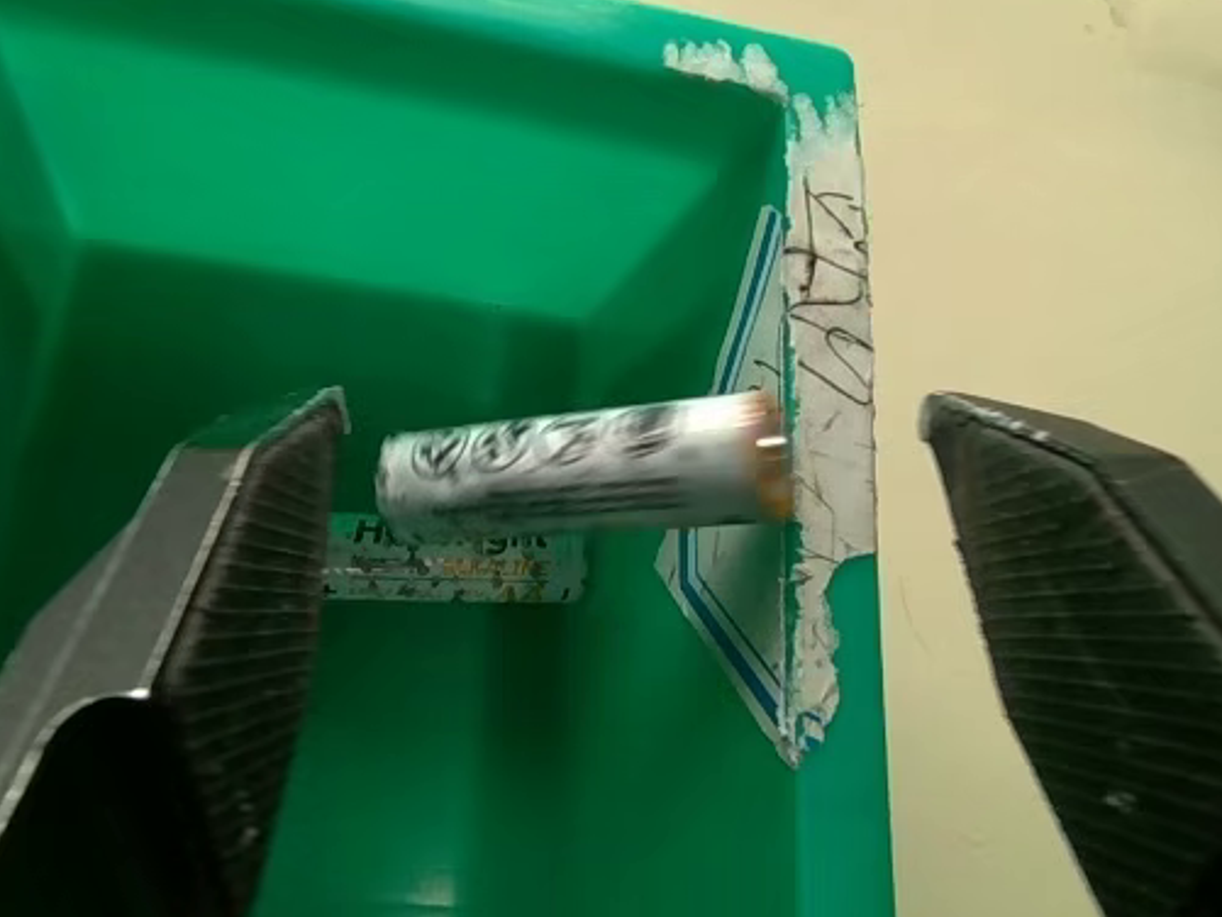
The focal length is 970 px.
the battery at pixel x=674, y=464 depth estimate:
4 in
